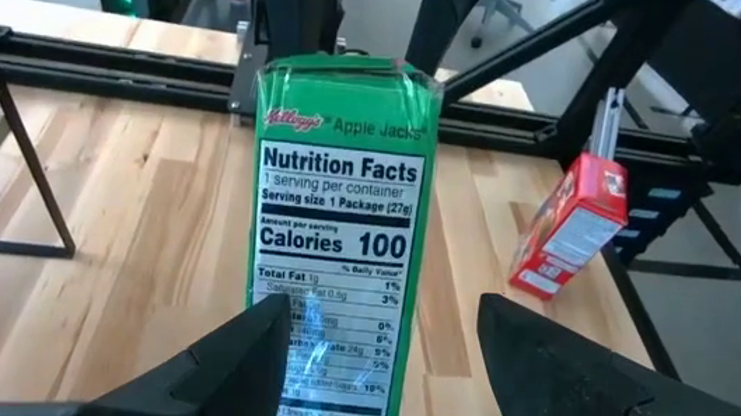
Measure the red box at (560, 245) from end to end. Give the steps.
Real span: about 13.8 cm
Opposite edges: (526, 291), (620, 167)
Span in pixels = sqrt((620 - 526)^2 + (291 - 167)^2) = 156 px
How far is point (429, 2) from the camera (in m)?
0.122
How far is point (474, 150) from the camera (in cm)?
58.0
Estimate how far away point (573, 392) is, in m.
0.069
